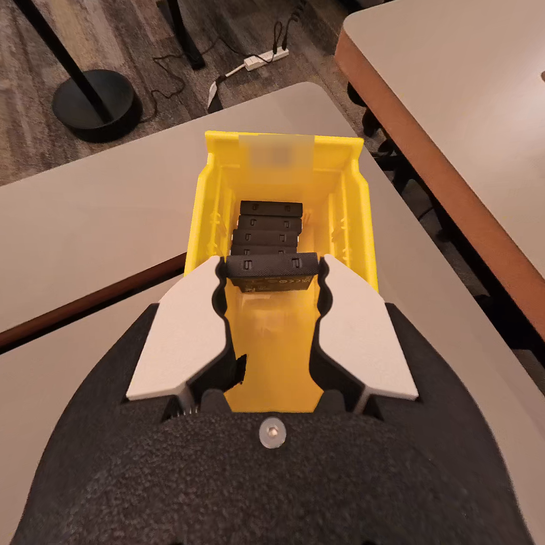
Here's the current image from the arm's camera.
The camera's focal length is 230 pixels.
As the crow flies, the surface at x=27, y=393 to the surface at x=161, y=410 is 24.3 cm.
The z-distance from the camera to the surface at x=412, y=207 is 95.5 cm.
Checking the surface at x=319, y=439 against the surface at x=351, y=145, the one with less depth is the surface at x=319, y=439.
